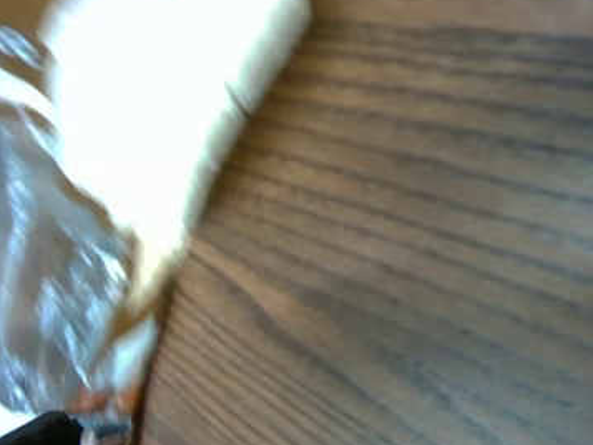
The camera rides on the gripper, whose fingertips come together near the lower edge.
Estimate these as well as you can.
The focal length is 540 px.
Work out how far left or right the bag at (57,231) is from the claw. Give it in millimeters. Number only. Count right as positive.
-89

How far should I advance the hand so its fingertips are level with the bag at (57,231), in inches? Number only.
3

